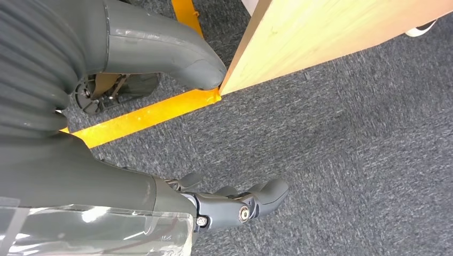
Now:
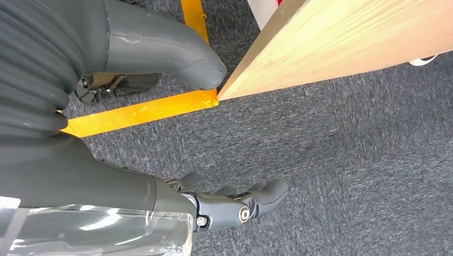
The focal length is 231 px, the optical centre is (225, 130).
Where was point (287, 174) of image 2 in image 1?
[299, 160]
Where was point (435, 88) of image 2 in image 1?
[436, 57]
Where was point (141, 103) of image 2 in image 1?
[144, 107]
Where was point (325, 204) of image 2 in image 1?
[341, 186]
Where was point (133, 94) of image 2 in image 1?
[135, 99]
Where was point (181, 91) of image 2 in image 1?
[182, 90]
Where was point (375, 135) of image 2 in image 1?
[382, 111]
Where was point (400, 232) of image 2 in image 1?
[421, 206]
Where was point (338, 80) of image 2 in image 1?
[337, 61]
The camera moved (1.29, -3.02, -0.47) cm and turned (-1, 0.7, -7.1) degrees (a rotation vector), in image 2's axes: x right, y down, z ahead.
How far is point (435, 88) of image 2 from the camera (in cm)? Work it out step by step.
Same point in image 1: (436, 57)
Lens distortion: small
Without the rotation = (436, 57) rotated by (1, -0.7, 7.1) degrees = (439, 80)
Disparity in y = 80 - 88 = -8 px, too small to triangulate
Depth by eye: about 81.6 cm
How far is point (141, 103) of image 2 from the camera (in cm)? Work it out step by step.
Same point in image 1: (144, 107)
Lens distortion: small
Without the rotation = (144, 107) rotated by (1, -0.7, 7.1) degrees = (144, 93)
Disparity in y = 93 - 103 = -10 px
Pixels from centre = 93 - 130 = -37 px
Depth = (focal length * move down - pixels from centre * move ahead) / disparity = (231 * (-3.02) - (-37) * (-0.47)) / (-10) = (-697.62 - 17.39) / (-10) = -715.01 / (-10) = 71.5 cm
